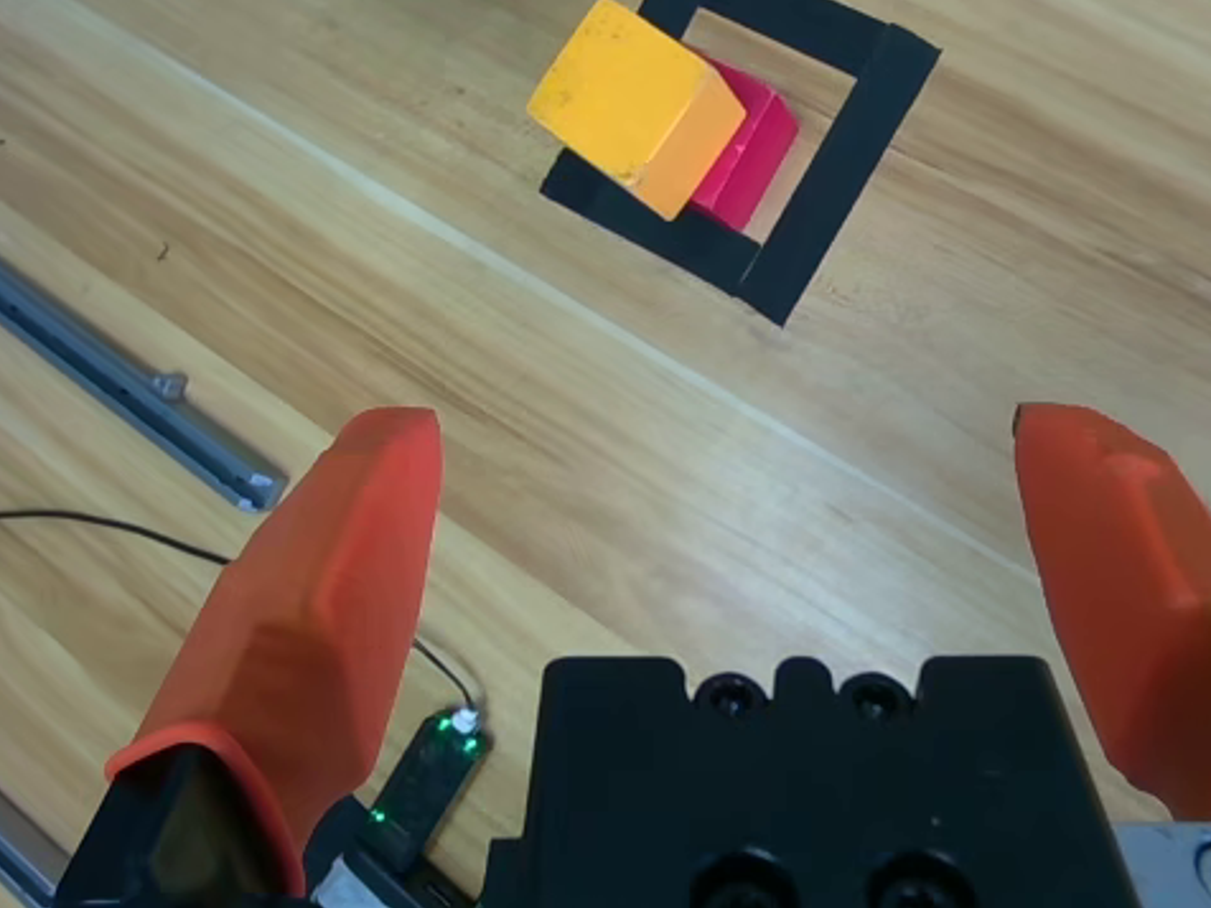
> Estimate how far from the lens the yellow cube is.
26.1 centimetres.
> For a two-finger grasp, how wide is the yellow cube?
5.2 centimetres.
